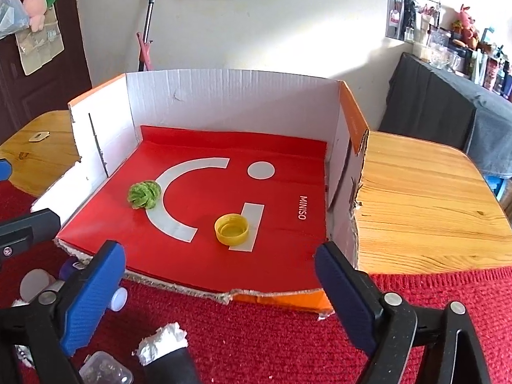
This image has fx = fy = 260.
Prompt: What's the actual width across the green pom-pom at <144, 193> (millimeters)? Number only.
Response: 35

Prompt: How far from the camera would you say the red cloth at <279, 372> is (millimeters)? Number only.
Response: 133

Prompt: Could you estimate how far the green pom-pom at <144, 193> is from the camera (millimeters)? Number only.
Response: 258

